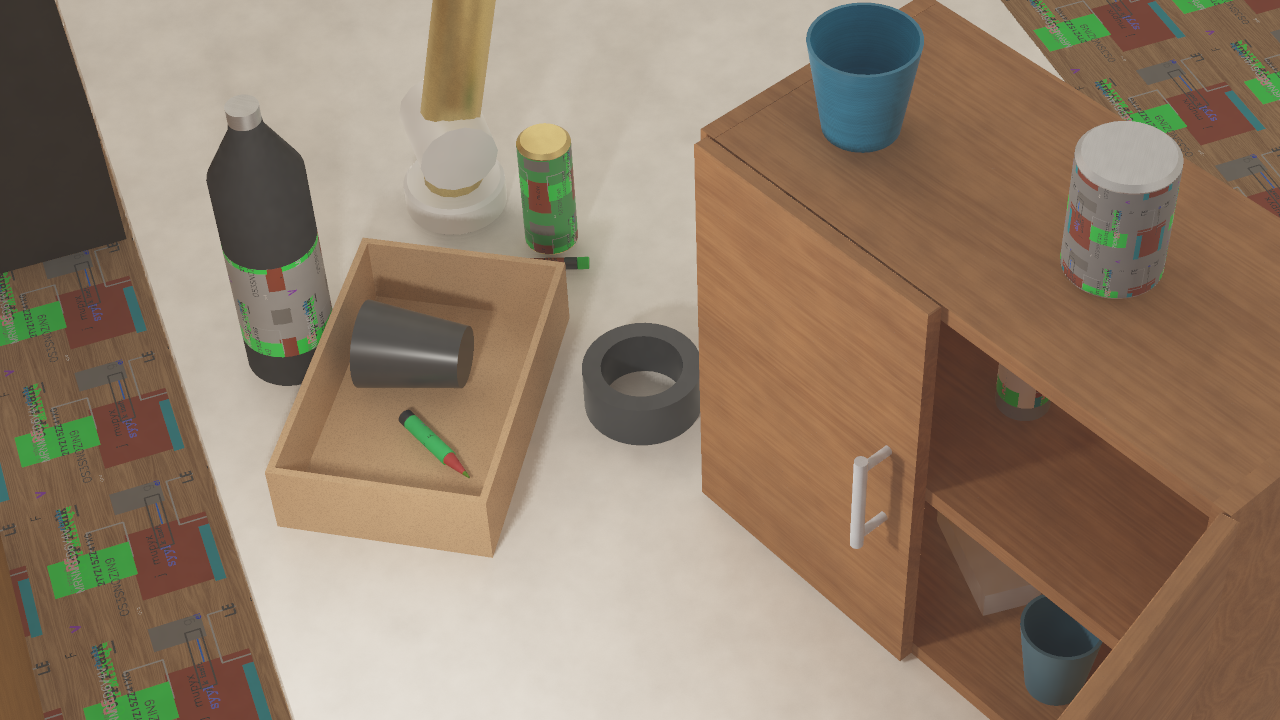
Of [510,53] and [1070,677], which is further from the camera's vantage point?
[510,53]

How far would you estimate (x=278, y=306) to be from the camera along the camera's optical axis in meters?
2.112

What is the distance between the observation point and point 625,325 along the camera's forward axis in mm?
2163

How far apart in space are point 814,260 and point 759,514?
35.8 cm

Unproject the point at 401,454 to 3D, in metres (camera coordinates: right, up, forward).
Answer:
(-0.219, -0.087, 2.123)

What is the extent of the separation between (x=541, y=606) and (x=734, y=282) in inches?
14.17

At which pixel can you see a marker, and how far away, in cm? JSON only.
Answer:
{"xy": [431, 441], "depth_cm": 211.3}

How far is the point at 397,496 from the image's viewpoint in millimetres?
2004

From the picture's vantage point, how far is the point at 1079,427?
1.832 m

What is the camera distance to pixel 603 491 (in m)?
2.088

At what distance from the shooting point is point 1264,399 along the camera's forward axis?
1575 mm

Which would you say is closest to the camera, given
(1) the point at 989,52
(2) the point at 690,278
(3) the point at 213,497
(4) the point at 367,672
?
(1) the point at 989,52

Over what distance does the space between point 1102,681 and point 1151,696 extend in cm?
11.9

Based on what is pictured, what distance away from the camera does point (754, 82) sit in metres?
2.469

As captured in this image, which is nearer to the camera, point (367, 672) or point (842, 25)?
point (842, 25)

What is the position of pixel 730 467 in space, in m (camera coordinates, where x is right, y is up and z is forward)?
(0.079, -0.094, 2.010)

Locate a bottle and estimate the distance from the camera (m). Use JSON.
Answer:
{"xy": [269, 244], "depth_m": 2.056}

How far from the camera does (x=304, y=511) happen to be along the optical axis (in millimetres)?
2049

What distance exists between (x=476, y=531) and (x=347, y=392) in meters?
0.240
